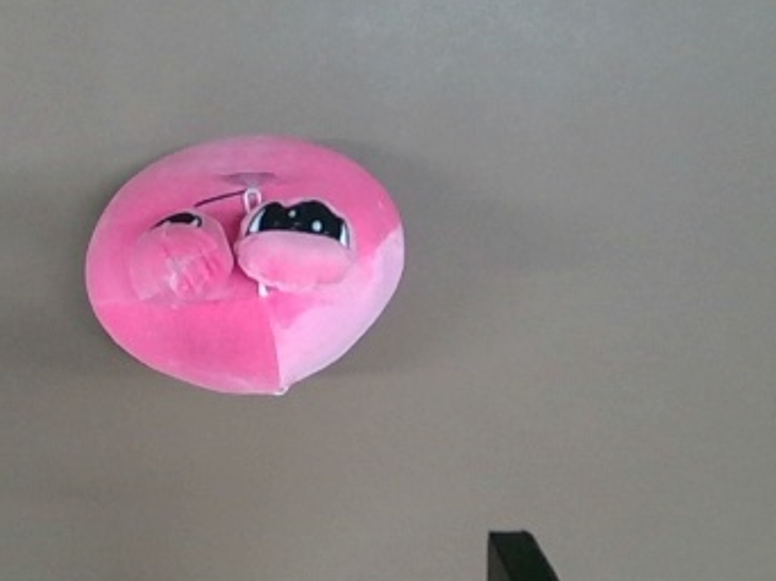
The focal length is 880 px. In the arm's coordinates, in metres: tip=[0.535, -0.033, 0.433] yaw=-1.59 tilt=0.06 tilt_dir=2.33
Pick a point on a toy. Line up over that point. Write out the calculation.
Toy: pixel (246, 259)
Spot straight below the gripper: (283, 273)
Offset right in the picture ≈ -0.017 m
Offset up in the picture ≈ 0.006 m
Picture right, in the arm's axes = (cos(yaw), sin(yaw)) = (cos(-1.59), sin(-1.59)) = (-0.019, -1.000)
Picture up, in the arm's axes = (-sin(yaw), cos(yaw)) = (1.000, -0.019)
Move = offset right · picture right + offset up · picture up = -0.017 · (-0.019, -1.000) + 0.006 · (1.000, -0.019) = (0.006, 0.017) m
New position = tip + move = (0.535, -0.033) + (0.006, 0.017) = (0.541, -0.016) m
Length of the move = √(0.006² + 0.017²) = 0.018 m
Lined up already (within 0.02 m)? 0.018 < 0.02, so yes
